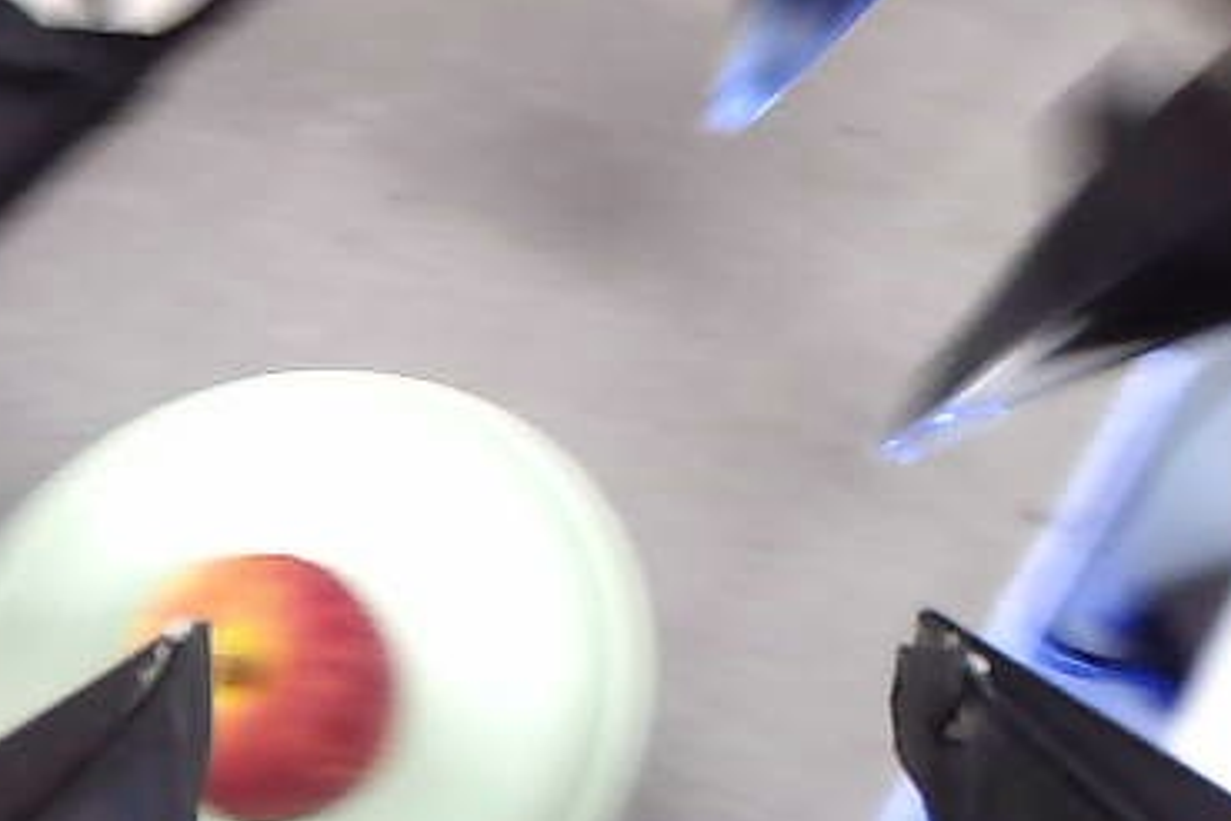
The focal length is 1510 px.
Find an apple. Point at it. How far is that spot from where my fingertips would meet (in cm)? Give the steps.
Where the fingertips would meet: at (557, 668), depth ~ 13.3 cm
Apple: at (301, 662), depth ~ 40.5 cm
Forward = object depth - fingertip depth = 40.5 - 13.3 = 27.2 cm
Right of the fingertips ~ -6.8 cm
Down from the fingertips ~ 5.3 cm
Total distance = sqrt(forward**2 + right**2 + down**2) = sqrt(27.2**2 + (-6.8)**2 + 5.3**2) = 28.5 cm
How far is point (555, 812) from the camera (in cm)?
41.5
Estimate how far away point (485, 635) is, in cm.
45.2
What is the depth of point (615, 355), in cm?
51.0
